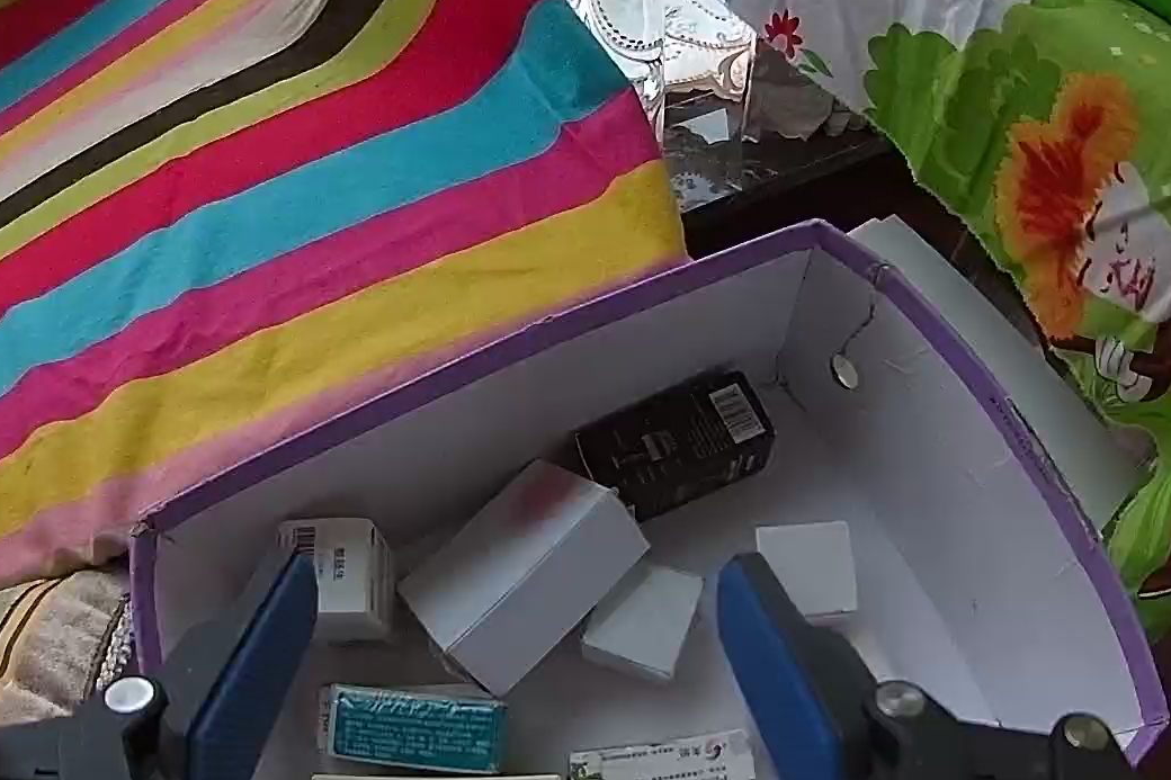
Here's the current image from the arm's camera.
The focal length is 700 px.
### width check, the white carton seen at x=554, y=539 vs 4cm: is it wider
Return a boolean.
true

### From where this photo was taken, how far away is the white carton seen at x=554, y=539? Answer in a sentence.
The white carton seen at x=554, y=539 sits about 25.3cm away.

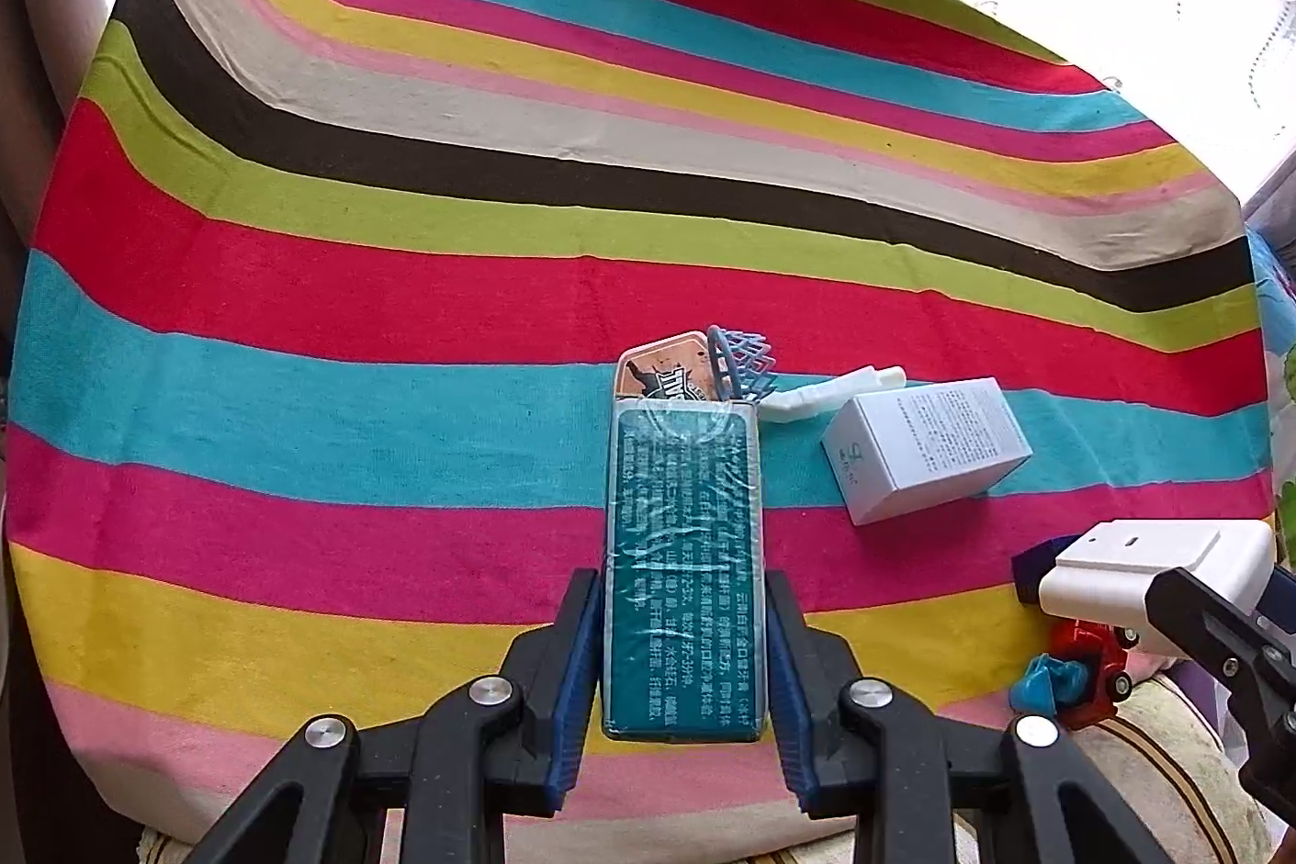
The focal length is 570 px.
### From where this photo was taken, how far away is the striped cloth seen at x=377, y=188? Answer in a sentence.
The striped cloth seen at x=377, y=188 sits about 24.9cm away.

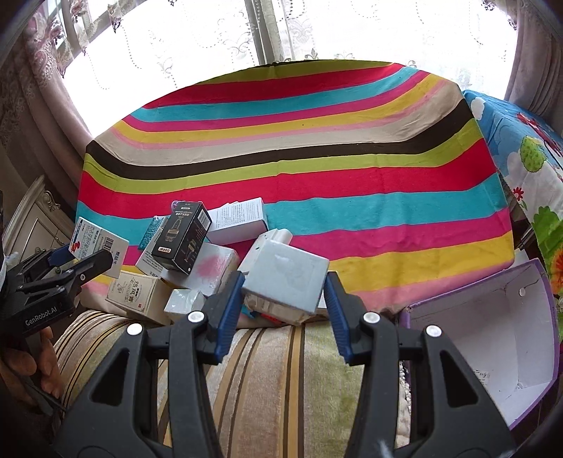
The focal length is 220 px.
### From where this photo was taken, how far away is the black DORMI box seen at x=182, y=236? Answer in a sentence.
The black DORMI box seen at x=182, y=236 sits about 22.4cm away.

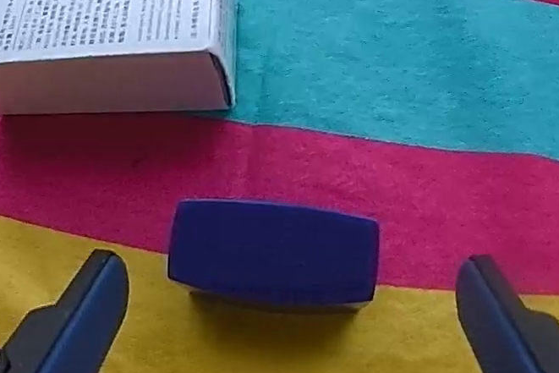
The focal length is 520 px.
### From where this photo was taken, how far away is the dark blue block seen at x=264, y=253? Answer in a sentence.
The dark blue block seen at x=264, y=253 sits about 11.6cm away.

